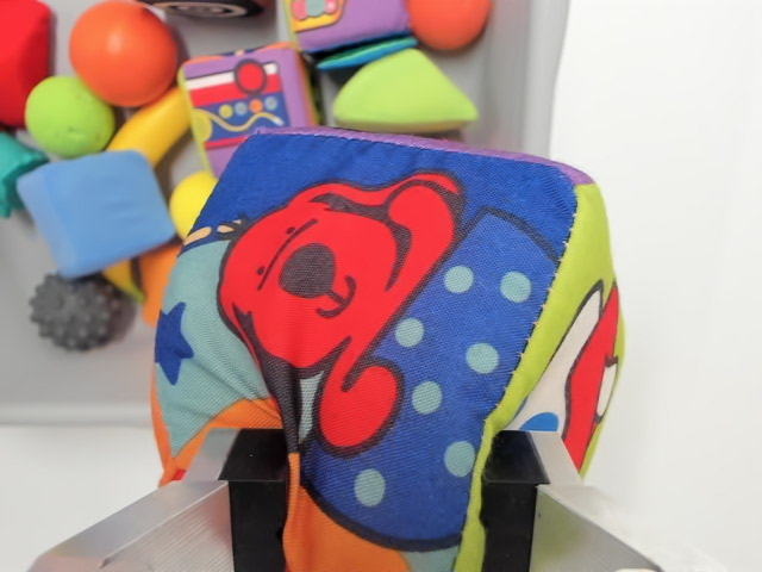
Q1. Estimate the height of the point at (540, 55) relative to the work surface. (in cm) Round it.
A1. 11

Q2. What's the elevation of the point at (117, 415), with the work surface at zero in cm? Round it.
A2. 11

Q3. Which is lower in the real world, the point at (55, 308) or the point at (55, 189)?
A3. point at (55, 308)

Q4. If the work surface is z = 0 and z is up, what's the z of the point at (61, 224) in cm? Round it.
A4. 8

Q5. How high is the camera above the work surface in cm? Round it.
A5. 50

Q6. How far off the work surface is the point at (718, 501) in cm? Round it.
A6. 0

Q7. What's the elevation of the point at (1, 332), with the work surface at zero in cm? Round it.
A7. 2

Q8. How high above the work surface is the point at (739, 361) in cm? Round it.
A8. 0

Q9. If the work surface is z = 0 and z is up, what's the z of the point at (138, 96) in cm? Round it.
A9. 4

